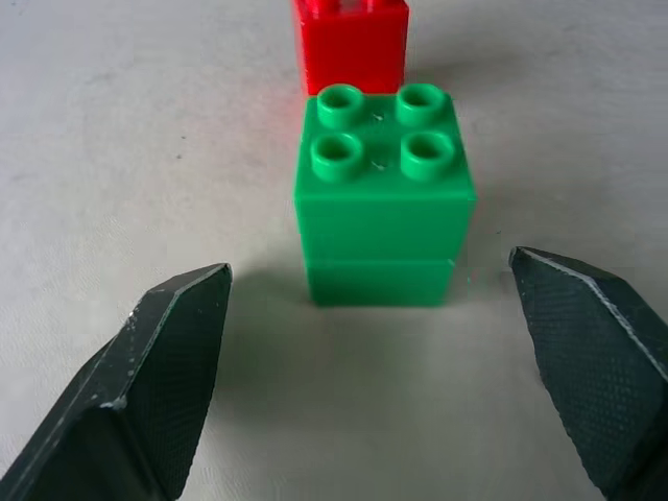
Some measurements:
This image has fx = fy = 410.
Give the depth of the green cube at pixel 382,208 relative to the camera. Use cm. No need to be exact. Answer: Approximately 7 centimeters
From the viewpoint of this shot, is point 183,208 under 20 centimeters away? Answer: Yes
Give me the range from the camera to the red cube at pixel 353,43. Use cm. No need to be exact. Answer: Approximately 12 centimeters
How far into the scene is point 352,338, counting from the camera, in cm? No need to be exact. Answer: Approximately 9 centimeters
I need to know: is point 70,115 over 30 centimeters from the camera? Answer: No
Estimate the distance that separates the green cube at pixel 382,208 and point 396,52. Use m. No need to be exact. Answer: Approximately 0.07 meters
